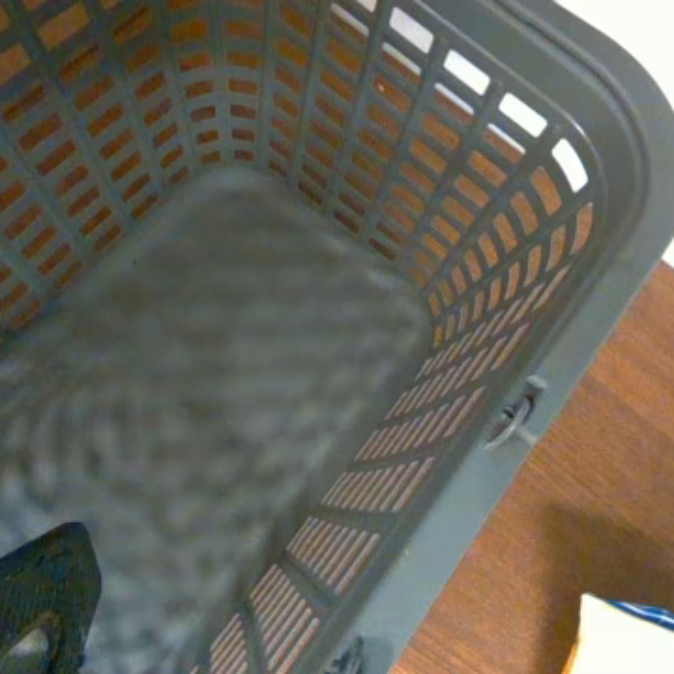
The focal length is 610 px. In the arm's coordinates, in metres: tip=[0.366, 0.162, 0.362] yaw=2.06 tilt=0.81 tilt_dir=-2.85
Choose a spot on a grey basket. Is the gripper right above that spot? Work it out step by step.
Grey basket: pixel (234, 242)
Where the gripper would land: (296, 547)
Offset right in the image ≈ -0.061 m
Offset up in the image ≈ 0.225 m
Image right, in the arm's axes = (cos(yaw), sin(yaw)) = (cos(2.06), sin(2.06)) = (-0.470, 0.883)
Image up, in the arm's axes = (-sin(yaw), cos(yaw)) = (-0.883, -0.470)
Move = offset right × image right + offset up × image up = -0.061 × (-0.470, 0.883) + 0.225 × (-0.883, -0.470) = (-0.170, -0.160) m
Target = tip + move = (0.366, 0.162) + (-0.170, -0.160) = (0.196, 0.002) m
Length of the move = √((-0.170)² + (-0.160)²) = 0.233 m
Lined up (within 0.02 m)? 0.233 ≥ 0.02, so no
